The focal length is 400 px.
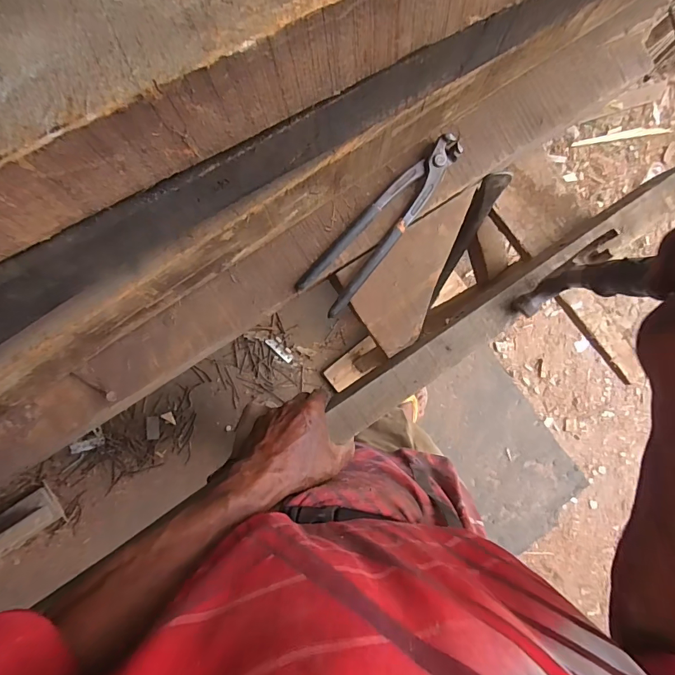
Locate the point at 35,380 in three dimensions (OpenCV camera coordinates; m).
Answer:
(-0.273, 0.039, 0.365)

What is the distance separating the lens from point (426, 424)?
130.1 cm

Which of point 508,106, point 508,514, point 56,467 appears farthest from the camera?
point 508,514

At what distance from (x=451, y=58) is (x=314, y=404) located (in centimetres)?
32.9

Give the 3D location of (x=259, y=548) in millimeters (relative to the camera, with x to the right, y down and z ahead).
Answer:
(-55, 149, 287)

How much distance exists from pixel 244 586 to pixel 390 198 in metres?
0.361

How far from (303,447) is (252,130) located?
29.0cm

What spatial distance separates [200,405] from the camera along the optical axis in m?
1.226

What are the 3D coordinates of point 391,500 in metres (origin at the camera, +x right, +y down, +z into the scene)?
(0.053, 0.161, 0.400)

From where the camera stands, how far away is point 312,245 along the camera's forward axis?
16.78 inches

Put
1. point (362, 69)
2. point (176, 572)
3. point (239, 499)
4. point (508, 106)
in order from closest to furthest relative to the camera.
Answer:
point (362, 69)
point (176, 572)
point (239, 499)
point (508, 106)

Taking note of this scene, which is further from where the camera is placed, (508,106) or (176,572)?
(508,106)

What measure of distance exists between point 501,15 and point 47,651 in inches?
19.99

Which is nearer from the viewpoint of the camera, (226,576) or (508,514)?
(226,576)

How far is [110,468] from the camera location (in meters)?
1.172

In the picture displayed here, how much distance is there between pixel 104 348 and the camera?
39.4cm

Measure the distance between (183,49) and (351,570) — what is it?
0.314 meters

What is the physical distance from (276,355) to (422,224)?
884 millimetres

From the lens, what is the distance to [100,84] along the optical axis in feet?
0.634

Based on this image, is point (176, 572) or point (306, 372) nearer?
point (176, 572)

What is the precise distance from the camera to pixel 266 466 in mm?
397

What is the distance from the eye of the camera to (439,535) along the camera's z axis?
35.1cm

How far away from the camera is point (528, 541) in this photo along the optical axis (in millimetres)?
1320
